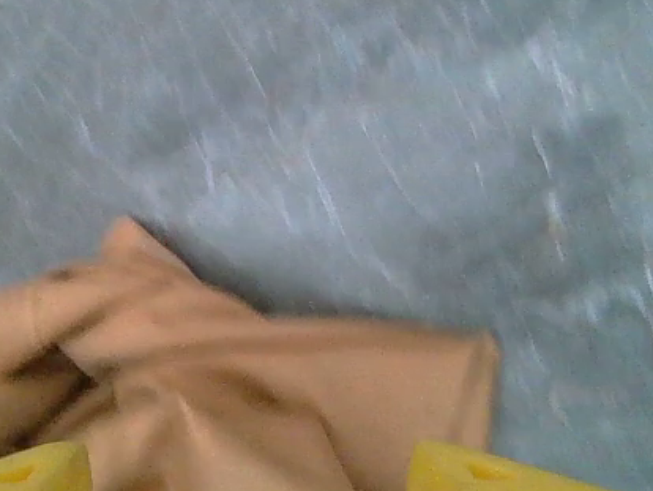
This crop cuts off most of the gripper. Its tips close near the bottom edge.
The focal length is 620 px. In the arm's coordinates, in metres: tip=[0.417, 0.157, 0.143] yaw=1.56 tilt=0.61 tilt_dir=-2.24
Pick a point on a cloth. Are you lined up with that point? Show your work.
Cloth: at (248, 436)
Spot straight below the gripper: (430, 316)
Error right in the picture ≈ -0.040 m
Error up in the picture ≈ -0.028 m
Picture right, in the arm's axes = (cos(yaw), sin(yaw)) = (cos(1.56), sin(1.56)) = (0.011, 1.000)
Picture up, in the arm's axes = (-sin(yaw), cos(yaw)) = (-1.000, 0.011)
Move = error right × picture right + error up × picture up = -0.040 × (0.011, 1.000) + (-0.028) × (-1.000, 0.011) = (0.028, -0.040) m
Target = tip + move = (0.417, 0.157) + (0.028, -0.040) = (0.445, 0.117) m
Distance to move = √(0.028² + (-0.040)²) = 0.049 m
Lined up (within 0.02 m)? 0.049 ≥ 0.02, so no
